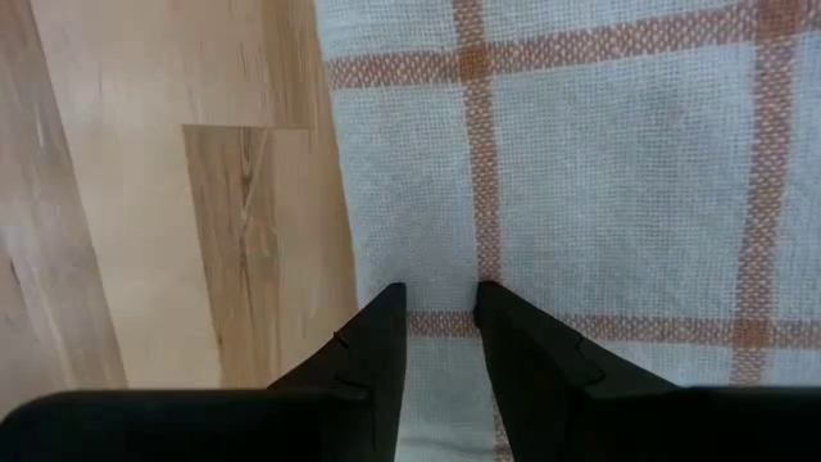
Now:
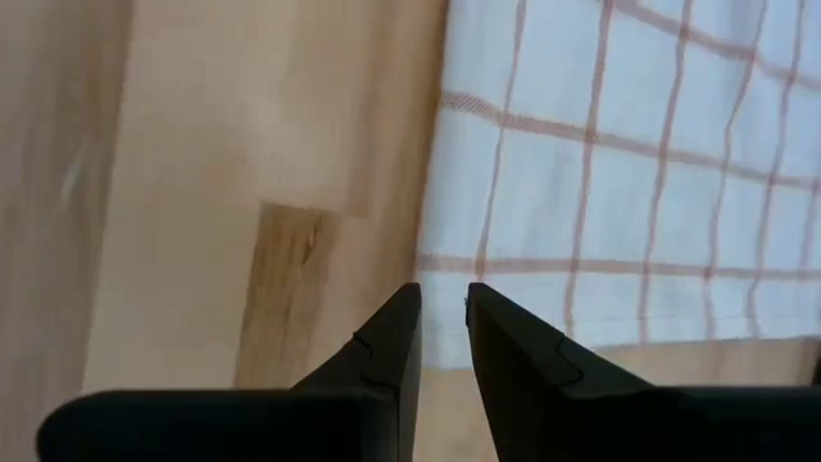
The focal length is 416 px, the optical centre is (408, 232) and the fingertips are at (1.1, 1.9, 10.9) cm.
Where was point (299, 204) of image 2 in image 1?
[221, 123]
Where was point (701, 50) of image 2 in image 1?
out of view
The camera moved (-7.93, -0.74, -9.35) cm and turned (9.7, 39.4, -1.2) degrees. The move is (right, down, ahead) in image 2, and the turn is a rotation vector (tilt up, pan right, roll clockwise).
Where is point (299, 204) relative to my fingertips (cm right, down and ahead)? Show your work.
Same point in image 1: (221, 123)
Lens distortion: small
With the camera's turn undone = (221, 123) rotated by (-9.7, -39.4, 1.2) degrees = (-386, 117)
Shift in x = -386 - 299 = -685 px
Pixels from centre = -386 - 408 = -794 px
Depth = (focal length * move right - pixels from centre * move ahead) / shift = (416 * (-7.93) - (-794) * (-9.35)) / (-685) = (-3298.88 - 7423.9) / (-685) = -10722.78 / (-685) = 15.7 cm
Right of the camera = (x - centre x) * depth / focal length = (299 - 408) * 15.7 / 416 = -4.1 cm
Down from the camera = (y - centre y) * depth / focal length = (204 - 232) * 15.7 / 416 = -1.1 cm
Offset = (right, down, depth) - fingertips = (-4.1, -1.1, 15.7) - (1.1, 1.9, 10.9) = (-5.2, -3.0, 4.8) cm
Would the fingertips close on that exact spot? no
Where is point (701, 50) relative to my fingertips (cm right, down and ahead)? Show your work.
Same point in image 1: out of view, so can't triangulate
Depth by eye ≈ 23.8 cm
Right of the camera ≈ 17.0 cm
Down from the camera ≈ -10.5 cm
Offset = (right, down, depth) - fingertips = (17.0, -10.5, 23.8) - (1.1, 1.9, 10.9) = (15.9, -12.4, 12.9) cm
Would the fingertips close on that exact spot? no
